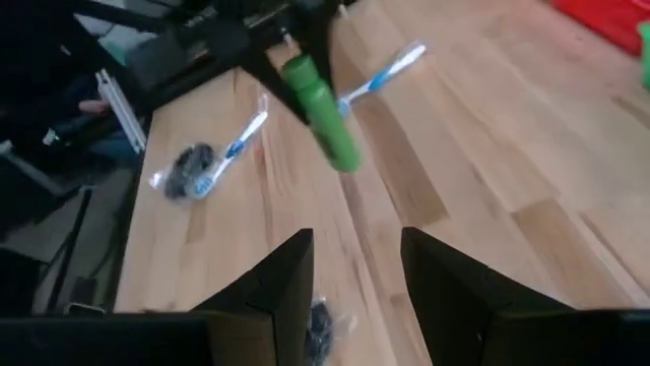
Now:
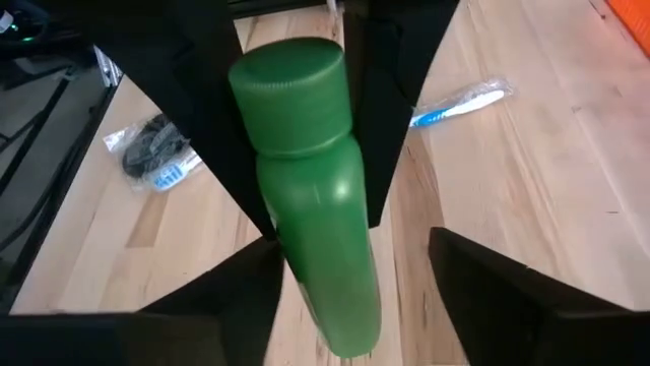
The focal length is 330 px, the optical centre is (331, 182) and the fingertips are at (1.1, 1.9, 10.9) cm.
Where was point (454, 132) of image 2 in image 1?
[400, 85]
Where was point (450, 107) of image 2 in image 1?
[391, 67]
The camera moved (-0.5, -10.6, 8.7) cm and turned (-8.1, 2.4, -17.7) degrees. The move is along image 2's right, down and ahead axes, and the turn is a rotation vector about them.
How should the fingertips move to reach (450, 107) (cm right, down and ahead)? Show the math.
In image 1: (391, 67)
Lens distortion: small
Corrected for the turn = (391, 67) rotated by (8.1, -2.4, 17.7) degrees = (421, 37)
Disparity in y = 37 − 107 = -70 px
Pixels from centre = 37 − 182 = -145 px
Depth = (focal length × move down − pixels from centre × move ahead) ÷ disparity = (330 × (-10.6) − (-145) × 8.7) ÷ (-70) = (-3498 − (-1261.5)) ÷ (-70) = -2236.5 ÷ (-70) = 31.9 cm
Right of the camera = (x − centre x) × depth ÷ focal length = (450 − 331) × 31.9 ÷ 330 = 11.5 cm
Down from the camera = (y − centre y) × depth ÷ focal length = (107 − 182) × 31.9 ÷ 330 = -7.2 cm
From the fingertips = (right, down, depth) − fingertips = (11.5, -7.2, 31.9) − (1.1, 1.9, 10.9) = (10.4, -9.1, 21.0) cm
Is that point where the fingertips would close? no
